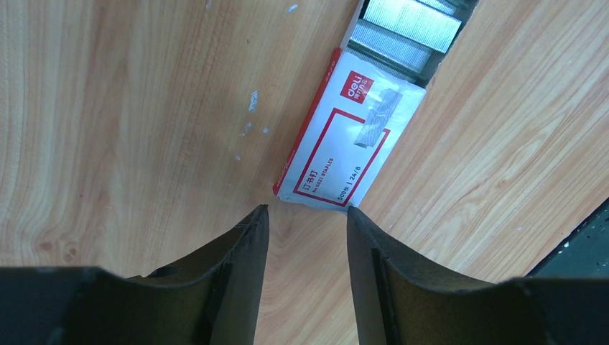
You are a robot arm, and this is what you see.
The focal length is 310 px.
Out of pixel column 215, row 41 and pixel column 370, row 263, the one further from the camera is pixel column 215, row 41.
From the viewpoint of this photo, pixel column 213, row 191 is 0.146 metres away.
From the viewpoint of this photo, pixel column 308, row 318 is 0.204 metres away.
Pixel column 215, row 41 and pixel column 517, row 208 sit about 0.181 metres from each other.
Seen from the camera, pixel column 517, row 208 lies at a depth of 0.177 metres.
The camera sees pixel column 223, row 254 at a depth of 0.086 metres.
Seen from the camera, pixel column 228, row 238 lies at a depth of 0.100 metres.
